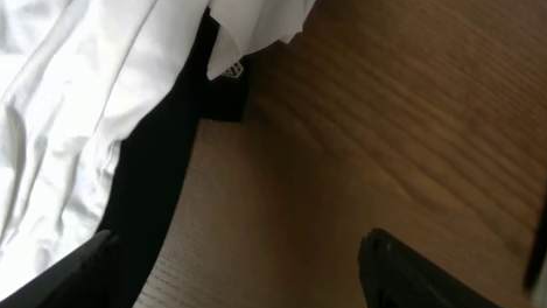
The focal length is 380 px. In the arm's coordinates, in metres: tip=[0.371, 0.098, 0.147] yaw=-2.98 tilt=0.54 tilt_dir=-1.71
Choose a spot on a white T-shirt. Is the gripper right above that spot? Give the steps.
White T-shirt: at (6, 81)
Spot straight below the gripper: (199, 181)
Gap right in the image ~ -0.108 m
Gap up in the image ~ 0.058 m
Image right, in the arm's axes = (cos(yaw), sin(yaw)) = (cos(-2.98), sin(-2.98)) = (-0.987, -0.161)
Image up, in the arm's axes = (-sin(yaw), cos(yaw)) = (0.161, -0.987)
Move = gap right * image right + gap up * image up = -0.108 * (-0.987, -0.161) + 0.058 * (0.161, -0.987) = (0.116, -0.040) m
Goal = tip + move = (0.371, 0.098) + (0.116, -0.040) = (0.487, 0.058) m
Length of the move = sqrt(0.116**2 + (-0.040)**2) = 0.123 m
Lined up (within 0.02 m)? 0.123 >= 0.02, so no
